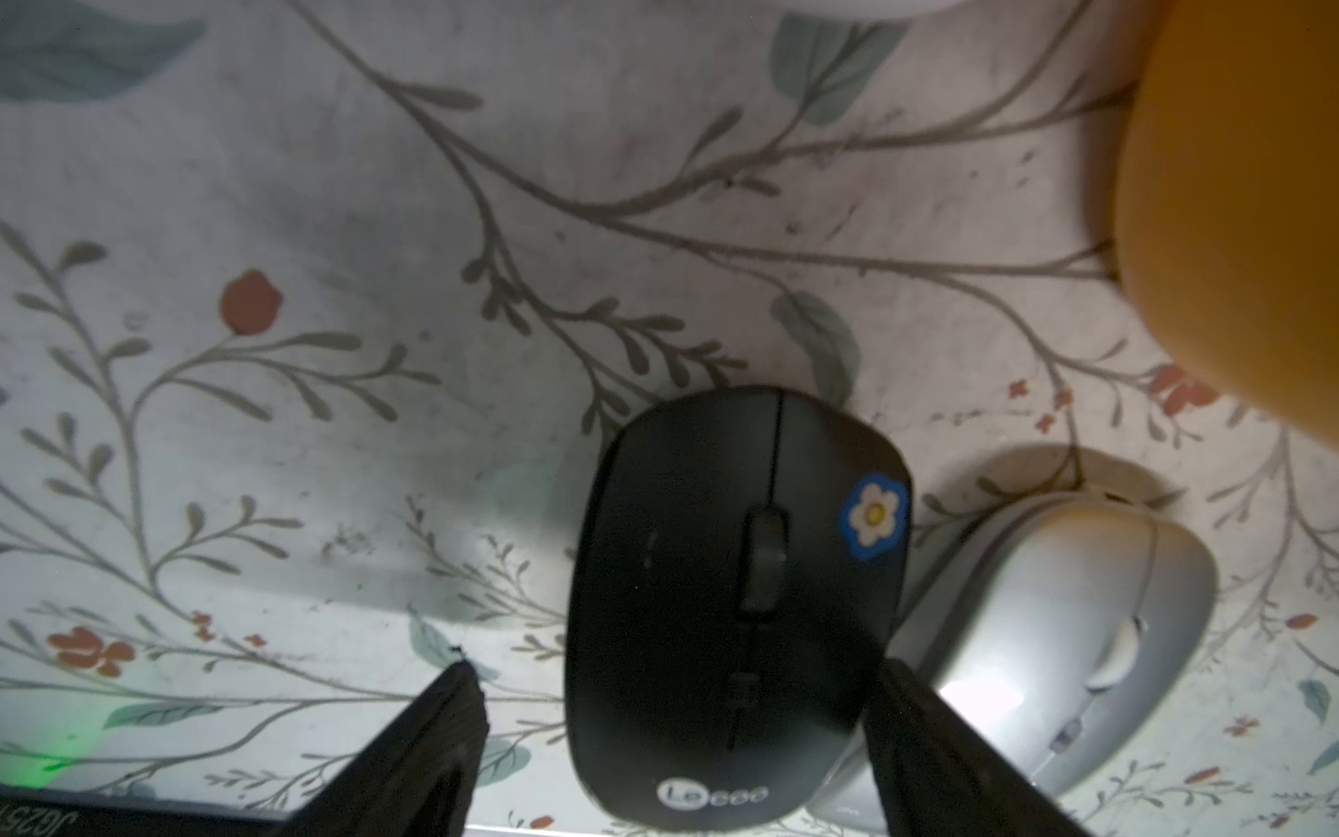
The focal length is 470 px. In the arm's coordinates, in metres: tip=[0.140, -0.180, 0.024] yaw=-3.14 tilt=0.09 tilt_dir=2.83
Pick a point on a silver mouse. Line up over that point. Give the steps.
Silver mouse: at (1053, 632)
Where the gripper would land: (668, 683)
Offset right in the picture ~ 0.068 m
Offset up in the picture ~ 0.018 m
Picture right, in the arm's axes = (cos(yaw), sin(yaw)) = (cos(-3.14), sin(-3.14)) = (-1.000, -0.002)
Picture up, in the arm's axes = (-sin(yaw), cos(yaw)) = (0.002, -1.000)
Move = offset right * picture right + offset up * picture up = 0.068 * (-1.000, -0.002) + 0.018 * (0.002, -1.000) = (-0.068, -0.018) m
New position = tip + move = (0.140, -0.180) + (-0.068, -0.018) = (0.072, -0.198) m
Distance to move = sqrt((-0.068)**2 + (-0.018)**2) = 0.070 m
Lined up to begin with (within 0.02 m)? 0.070 >= 0.02, so no
